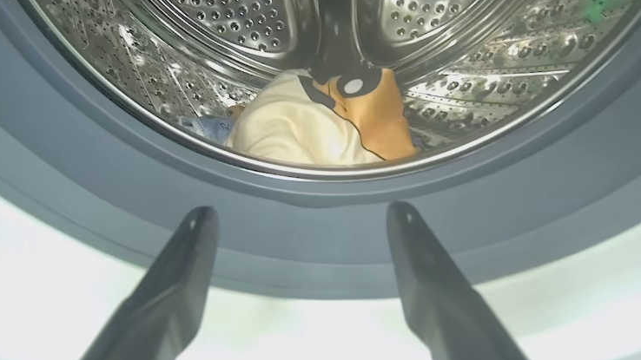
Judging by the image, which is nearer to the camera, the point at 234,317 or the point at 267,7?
the point at 234,317

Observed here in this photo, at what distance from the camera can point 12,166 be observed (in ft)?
0.490

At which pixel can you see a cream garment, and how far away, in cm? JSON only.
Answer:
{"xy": [293, 128], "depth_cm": 31.2}

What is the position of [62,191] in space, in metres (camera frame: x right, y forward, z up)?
(-0.097, 0.160, -0.004)

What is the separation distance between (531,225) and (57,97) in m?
0.210

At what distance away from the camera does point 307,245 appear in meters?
0.208

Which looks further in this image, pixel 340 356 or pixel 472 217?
pixel 340 356

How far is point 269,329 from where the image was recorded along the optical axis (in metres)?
0.234

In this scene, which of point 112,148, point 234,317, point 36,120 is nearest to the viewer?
point 36,120

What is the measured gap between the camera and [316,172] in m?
0.262

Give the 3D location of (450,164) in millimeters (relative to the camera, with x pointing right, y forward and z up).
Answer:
(73, 243, 9)

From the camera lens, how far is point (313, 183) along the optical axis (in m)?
0.251

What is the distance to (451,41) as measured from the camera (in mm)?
468

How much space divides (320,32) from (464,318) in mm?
415

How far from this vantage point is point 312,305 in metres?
0.223

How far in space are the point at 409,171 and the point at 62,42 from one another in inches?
7.53

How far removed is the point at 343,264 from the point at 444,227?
5.3 cm

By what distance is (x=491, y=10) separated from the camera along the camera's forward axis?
0.439 metres
